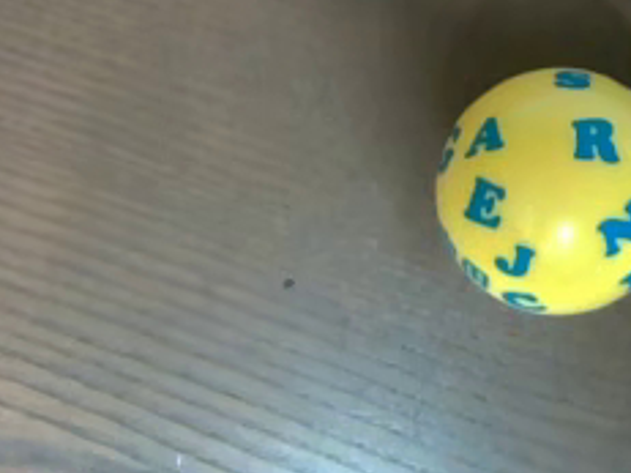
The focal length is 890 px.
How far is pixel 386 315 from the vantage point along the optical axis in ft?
0.90

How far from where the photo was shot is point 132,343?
0.29 metres

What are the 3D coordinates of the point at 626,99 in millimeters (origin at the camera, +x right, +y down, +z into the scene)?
(78, -35, 213)

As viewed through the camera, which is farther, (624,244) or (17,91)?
(17,91)

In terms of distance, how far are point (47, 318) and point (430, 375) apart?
117mm

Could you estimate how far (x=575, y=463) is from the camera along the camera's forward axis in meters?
0.26

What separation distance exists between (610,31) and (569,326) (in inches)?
3.68

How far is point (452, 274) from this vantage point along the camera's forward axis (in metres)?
0.27

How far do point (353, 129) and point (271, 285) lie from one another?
0.05 meters

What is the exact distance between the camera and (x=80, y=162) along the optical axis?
0.29 metres

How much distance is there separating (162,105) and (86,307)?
0.07 metres

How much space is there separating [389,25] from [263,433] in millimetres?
131

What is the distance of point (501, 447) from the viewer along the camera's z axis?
10.48 inches

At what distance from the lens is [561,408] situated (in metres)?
0.26

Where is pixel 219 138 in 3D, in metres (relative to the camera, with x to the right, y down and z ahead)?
(-0.028, -0.030, 0.286)

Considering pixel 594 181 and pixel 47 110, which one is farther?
pixel 47 110

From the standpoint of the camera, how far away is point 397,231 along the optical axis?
275 mm

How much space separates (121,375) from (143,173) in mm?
62

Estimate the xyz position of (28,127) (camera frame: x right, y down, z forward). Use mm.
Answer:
(-85, -34, 296)

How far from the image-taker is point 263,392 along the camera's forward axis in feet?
0.92
